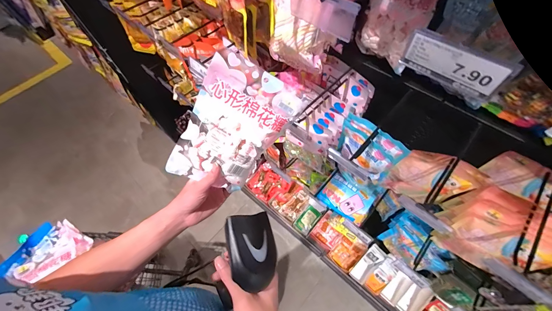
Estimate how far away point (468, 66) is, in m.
0.24
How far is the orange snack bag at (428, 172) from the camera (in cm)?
63.3
